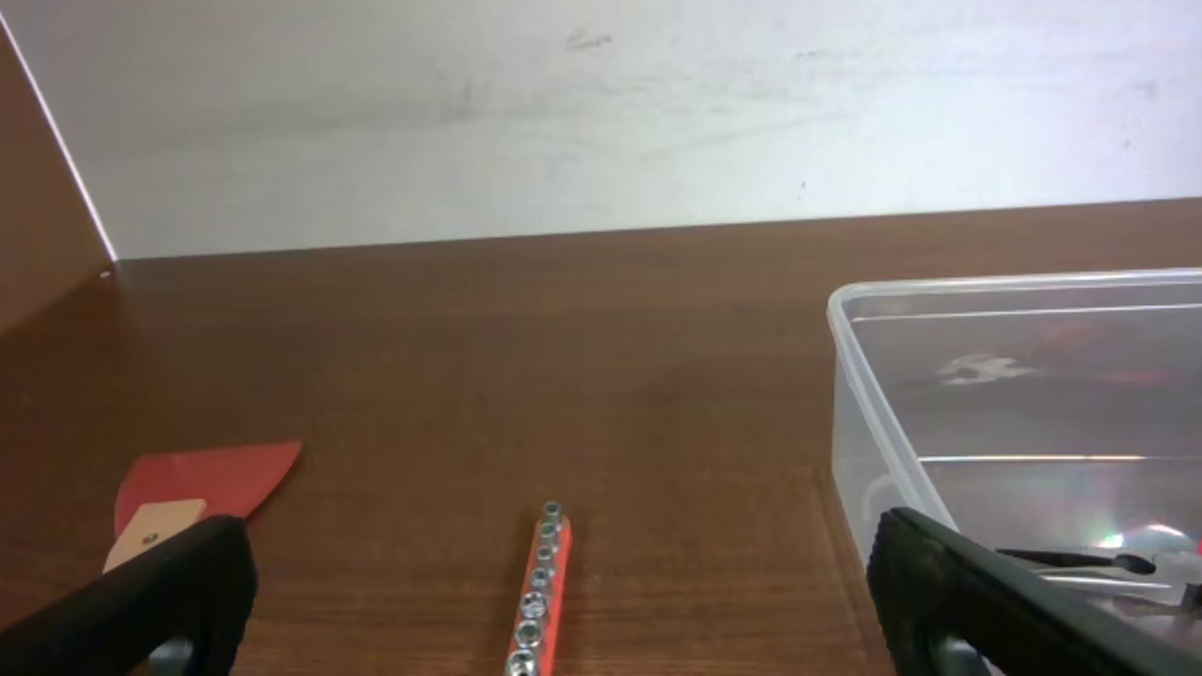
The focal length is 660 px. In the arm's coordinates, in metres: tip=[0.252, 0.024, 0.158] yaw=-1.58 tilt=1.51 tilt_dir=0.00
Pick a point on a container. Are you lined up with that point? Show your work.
Container: at (1022, 401)
Where the gripper would land if it went straight down: below the picture
Error right in the picture: about 0.211 m
Error up in the picture: about 0.190 m
Picture right, in the arm's axes = (cos(yaw), sin(yaw)) = (cos(-1.58), sin(-1.58)) = (-0.009, -1.000)
Picture up, in the arm's axes = (-sin(yaw), cos(yaw)) = (1.000, -0.009)
Move = error right * picture right + error up * picture up = 0.211 * (-0.009, -1.000) + 0.190 * (1.000, -0.009) = (0.188, -0.213) m
New position = tip + move = (0.252, 0.024) + (0.188, -0.213) = (0.440, -0.189) m
Length of the move = sqrt(0.188^2 + (-0.213)^2) = 0.284 m
Lined up (within 0.02 m)? 0.284 >= 0.02, so no
